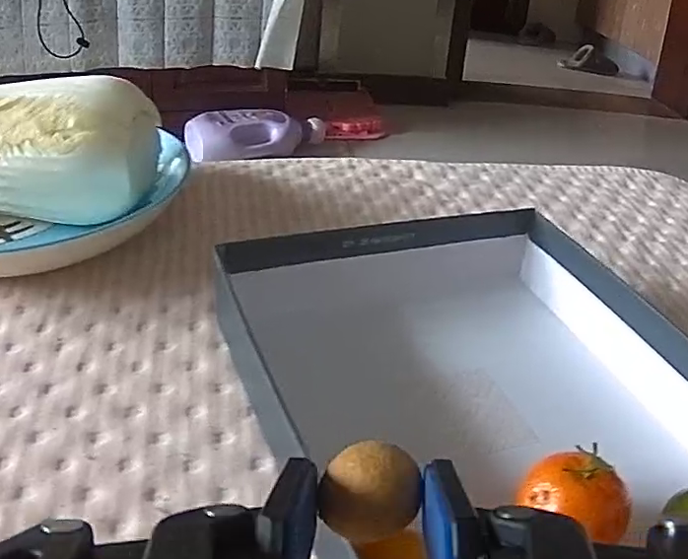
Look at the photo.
distance from camera to point column 474, row 141	6.7 feet
point column 536, row 76 distance from viewpoint	8.7 feet
depth reading for point column 568, row 58	10.0 feet
